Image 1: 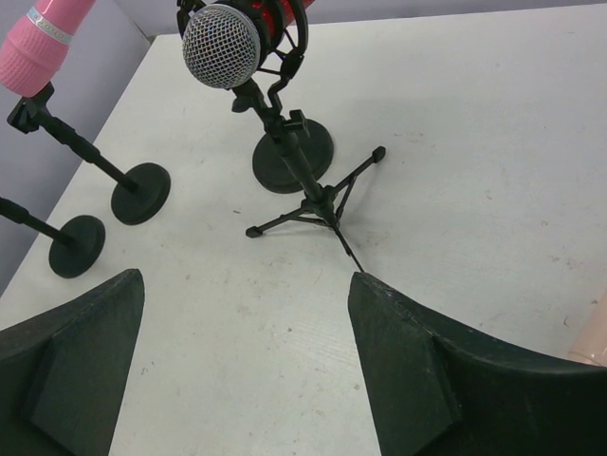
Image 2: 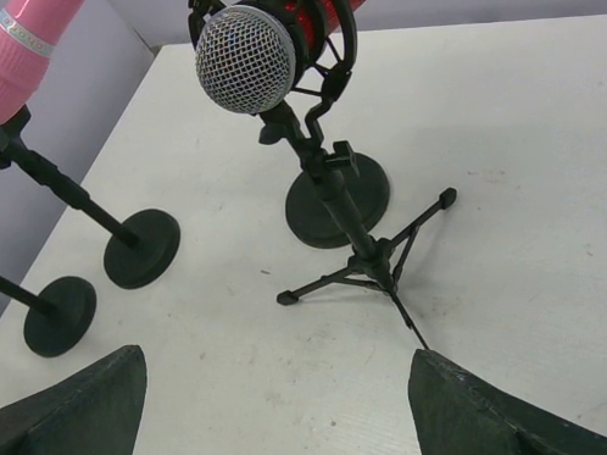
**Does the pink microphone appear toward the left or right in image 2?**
Left

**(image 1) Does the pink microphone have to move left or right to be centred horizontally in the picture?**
Right

